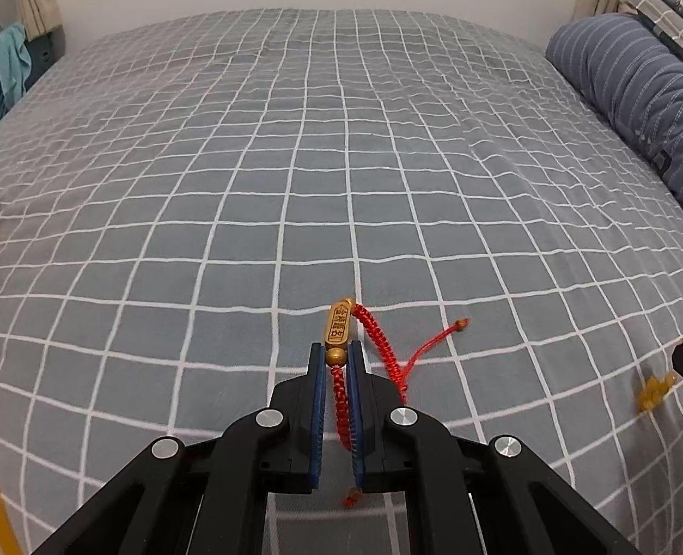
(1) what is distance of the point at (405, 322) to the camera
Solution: 7.3in
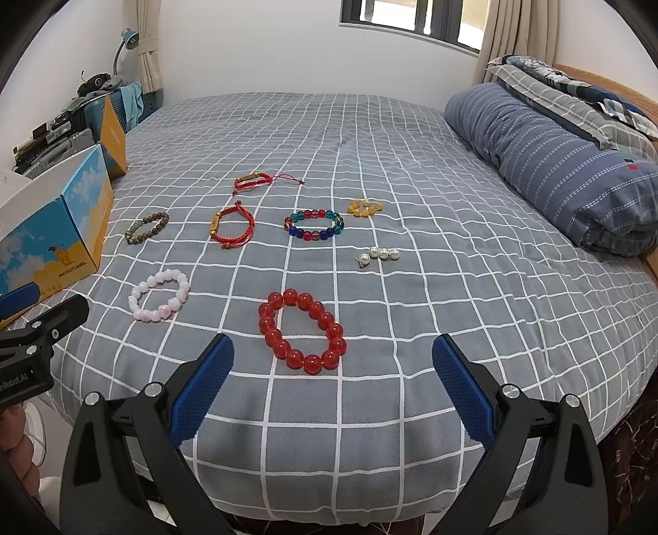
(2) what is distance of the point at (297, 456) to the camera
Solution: 5.2in
